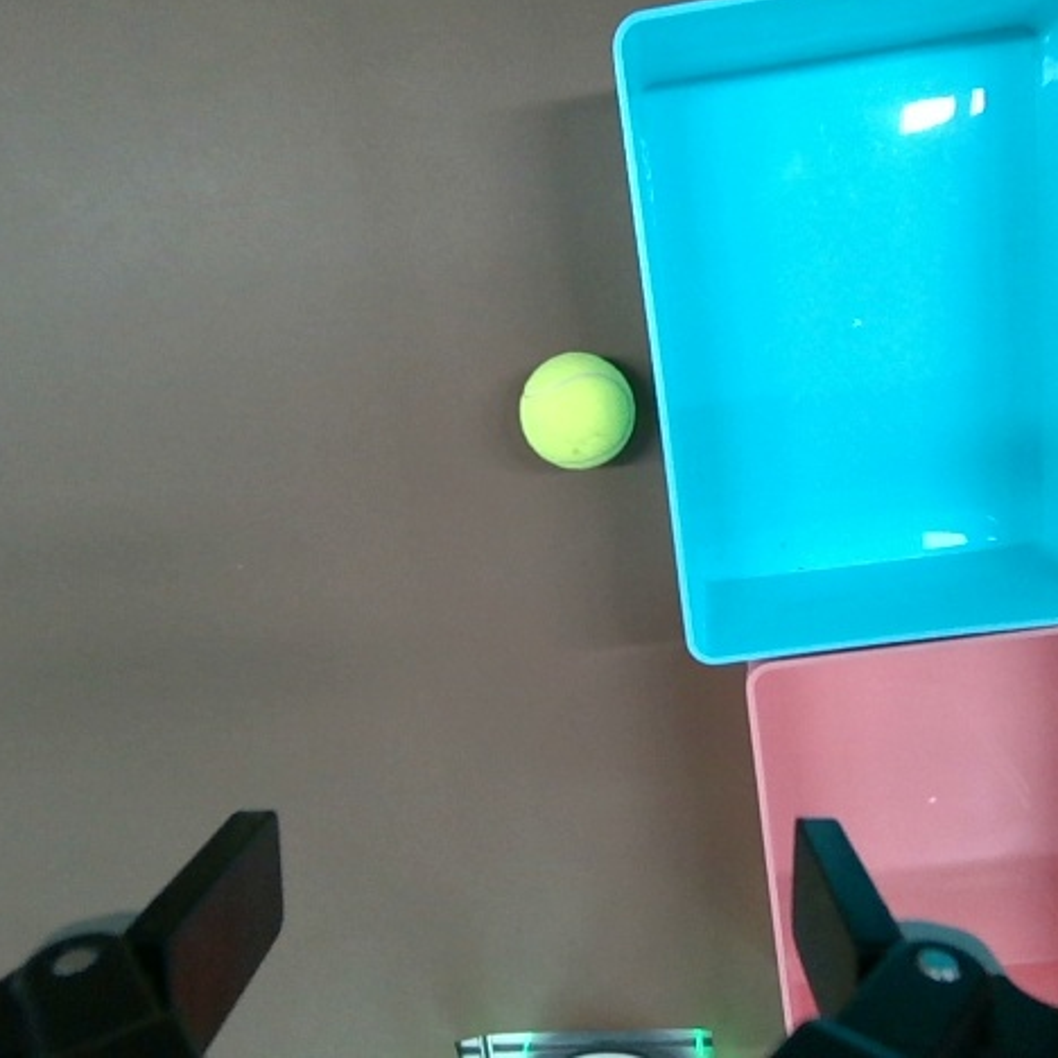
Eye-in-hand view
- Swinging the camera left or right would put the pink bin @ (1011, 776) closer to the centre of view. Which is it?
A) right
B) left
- A)
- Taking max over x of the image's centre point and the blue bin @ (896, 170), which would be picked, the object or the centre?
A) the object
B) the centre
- A)
